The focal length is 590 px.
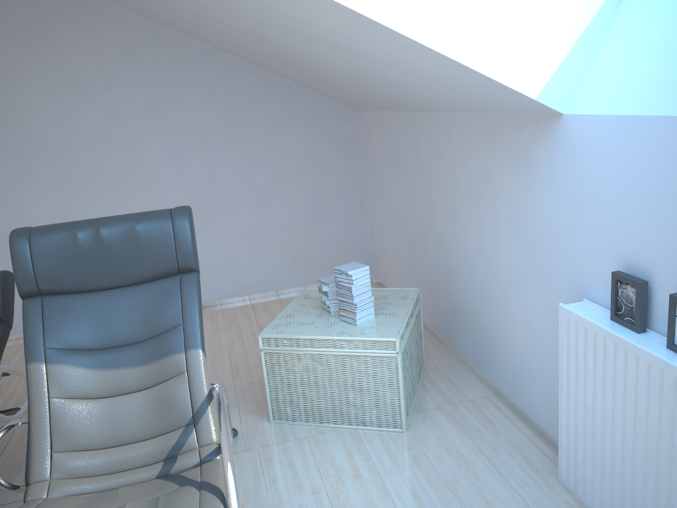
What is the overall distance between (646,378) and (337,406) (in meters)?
1.56

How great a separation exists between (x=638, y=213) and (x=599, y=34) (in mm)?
749

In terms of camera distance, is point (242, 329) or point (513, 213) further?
point (242, 329)

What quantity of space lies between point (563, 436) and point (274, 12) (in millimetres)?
2139

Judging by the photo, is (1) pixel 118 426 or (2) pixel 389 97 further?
(2) pixel 389 97

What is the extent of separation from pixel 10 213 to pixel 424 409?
349cm

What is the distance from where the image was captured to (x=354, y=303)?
9.76ft

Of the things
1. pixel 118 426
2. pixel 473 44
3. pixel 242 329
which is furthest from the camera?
pixel 242 329

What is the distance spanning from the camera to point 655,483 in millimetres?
1896

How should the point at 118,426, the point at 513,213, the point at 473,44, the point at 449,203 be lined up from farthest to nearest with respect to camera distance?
the point at 449,203 > the point at 513,213 > the point at 118,426 > the point at 473,44

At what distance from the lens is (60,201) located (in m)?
4.59

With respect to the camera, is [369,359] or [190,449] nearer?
[190,449]

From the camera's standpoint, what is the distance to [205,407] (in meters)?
2.29

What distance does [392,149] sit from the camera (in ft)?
14.1

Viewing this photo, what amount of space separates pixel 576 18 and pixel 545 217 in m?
0.79

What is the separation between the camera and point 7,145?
4406mm

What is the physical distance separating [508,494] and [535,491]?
0.38ft

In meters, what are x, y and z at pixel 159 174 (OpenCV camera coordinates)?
(-1.44, -0.64, 4.72)

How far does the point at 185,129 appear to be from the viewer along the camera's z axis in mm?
4688

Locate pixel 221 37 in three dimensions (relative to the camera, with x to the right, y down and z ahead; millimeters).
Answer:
(-770, -1429, 3868)

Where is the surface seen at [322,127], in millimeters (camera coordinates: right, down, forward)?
(-137, -1063, 4947)

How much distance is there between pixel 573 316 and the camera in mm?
2190

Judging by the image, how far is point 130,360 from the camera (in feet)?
7.77
